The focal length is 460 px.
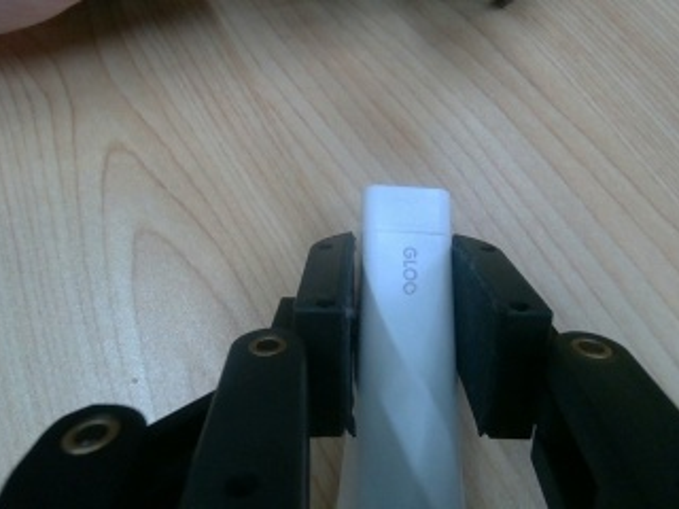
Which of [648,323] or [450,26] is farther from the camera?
[450,26]

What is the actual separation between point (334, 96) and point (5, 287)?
0.100 meters

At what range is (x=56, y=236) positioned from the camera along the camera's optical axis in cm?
12.0

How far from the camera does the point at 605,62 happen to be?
0.469 feet

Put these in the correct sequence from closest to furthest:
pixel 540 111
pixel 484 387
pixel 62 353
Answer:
pixel 484 387, pixel 62 353, pixel 540 111

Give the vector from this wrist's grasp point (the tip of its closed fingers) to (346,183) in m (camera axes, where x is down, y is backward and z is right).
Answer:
(-0.026, -0.014, -0.011)

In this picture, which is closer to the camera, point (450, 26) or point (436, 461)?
point (436, 461)

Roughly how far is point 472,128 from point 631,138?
4.7 centimetres

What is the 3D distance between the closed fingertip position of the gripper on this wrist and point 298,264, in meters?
0.024

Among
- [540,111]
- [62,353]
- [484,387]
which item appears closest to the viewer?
[484,387]

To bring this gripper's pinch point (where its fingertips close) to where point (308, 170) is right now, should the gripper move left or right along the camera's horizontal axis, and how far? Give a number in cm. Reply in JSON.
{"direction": "left", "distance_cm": 2.1}

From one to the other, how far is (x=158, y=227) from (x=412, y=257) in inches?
2.68

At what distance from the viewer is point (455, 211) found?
0.402 feet

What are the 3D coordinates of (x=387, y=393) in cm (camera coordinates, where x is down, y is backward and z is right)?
(2.5, -8.2, 0.9)

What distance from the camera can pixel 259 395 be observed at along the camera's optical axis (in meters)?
0.061

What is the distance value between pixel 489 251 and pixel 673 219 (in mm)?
70

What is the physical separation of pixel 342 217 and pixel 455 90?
5.5 cm

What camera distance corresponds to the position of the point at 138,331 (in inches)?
4.34

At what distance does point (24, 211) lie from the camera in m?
0.123

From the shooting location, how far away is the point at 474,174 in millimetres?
127

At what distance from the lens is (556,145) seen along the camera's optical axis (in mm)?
131

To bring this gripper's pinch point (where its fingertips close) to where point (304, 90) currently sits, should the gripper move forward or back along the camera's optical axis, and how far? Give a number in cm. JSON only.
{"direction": "forward", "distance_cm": 2.6}

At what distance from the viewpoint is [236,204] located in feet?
0.405

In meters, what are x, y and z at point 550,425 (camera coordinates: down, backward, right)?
(0.026, -0.068, 0.032)

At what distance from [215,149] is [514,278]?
89mm

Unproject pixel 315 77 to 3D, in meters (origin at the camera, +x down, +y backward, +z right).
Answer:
(-0.054, -0.140, -0.007)
